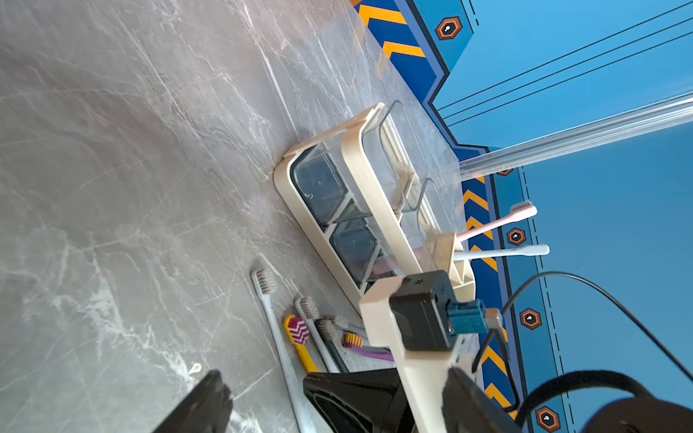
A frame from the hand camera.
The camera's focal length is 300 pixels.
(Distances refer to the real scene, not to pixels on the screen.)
[request] Could you work out the distance between pixel <505, 138> and pixel <260, 402>?
[reply] 86.1 centimetres
[request] Could you work out the distance between pixel <277, 103> and pixel <250, 358>?
[reply] 22.3 centimetres
[request] Could you work out the distance between pixel <44, 325> and pixel <136, 395>?
[reply] 5.9 centimetres
[request] How far away from the viewer does pixel <100, 115> sit?
[reply] 17.6 centimetres
[request] What distance separates pixel <505, 138> from the camera?
[reply] 84.0 centimetres
[request] So how far away from us is pixel <260, 402> in this picture?
[reply] 22.9 centimetres
[request] Which is the more faraway one, pixel <136, 395> or pixel <277, 103>?
[reply] pixel <277, 103>
[request] Can you tell how far pixel <44, 325> is from the camera?
[reply] 14.1 centimetres
